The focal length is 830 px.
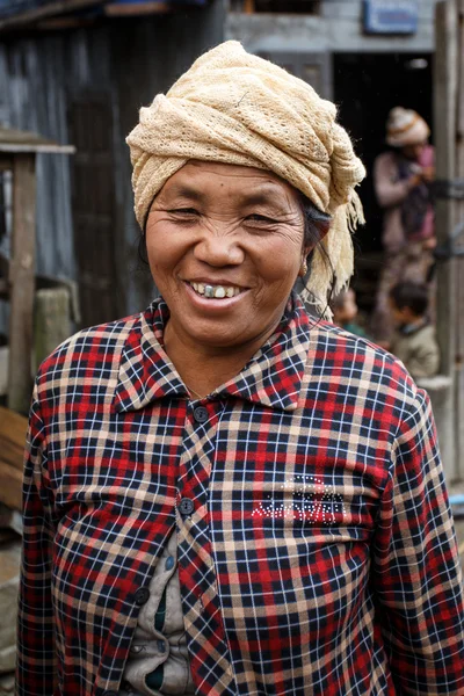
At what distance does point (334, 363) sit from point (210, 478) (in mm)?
345

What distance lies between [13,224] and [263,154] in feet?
11.1

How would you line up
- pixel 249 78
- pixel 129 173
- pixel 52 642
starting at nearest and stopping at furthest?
pixel 249 78 → pixel 52 642 → pixel 129 173

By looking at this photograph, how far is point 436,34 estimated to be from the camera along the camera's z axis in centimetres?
452

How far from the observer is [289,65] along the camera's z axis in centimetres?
568

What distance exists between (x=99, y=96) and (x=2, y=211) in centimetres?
129

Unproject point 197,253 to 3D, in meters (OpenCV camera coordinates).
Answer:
(-0.06, -0.18, 1.54)

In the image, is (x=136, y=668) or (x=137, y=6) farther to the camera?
(x=137, y=6)

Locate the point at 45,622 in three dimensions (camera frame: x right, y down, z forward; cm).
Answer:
(-43, 63, 191)

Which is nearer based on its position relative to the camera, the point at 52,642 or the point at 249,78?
the point at 249,78

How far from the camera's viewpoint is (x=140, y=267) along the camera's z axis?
1889mm

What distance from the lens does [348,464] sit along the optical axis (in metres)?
1.58

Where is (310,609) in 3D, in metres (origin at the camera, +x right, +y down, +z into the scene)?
(0.15, 0.49, 1.54)

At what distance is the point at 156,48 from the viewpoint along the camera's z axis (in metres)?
6.09

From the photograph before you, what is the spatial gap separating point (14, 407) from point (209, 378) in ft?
10.1

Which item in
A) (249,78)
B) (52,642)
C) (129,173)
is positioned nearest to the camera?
(249,78)

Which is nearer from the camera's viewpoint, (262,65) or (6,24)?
(262,65)

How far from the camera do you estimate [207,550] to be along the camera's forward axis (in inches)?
60.7

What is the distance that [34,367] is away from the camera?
4.96m

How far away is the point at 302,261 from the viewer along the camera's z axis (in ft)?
5.54

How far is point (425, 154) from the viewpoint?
6.70 metres

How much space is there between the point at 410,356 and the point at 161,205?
3.63 meters

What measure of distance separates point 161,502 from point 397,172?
18.1 feet
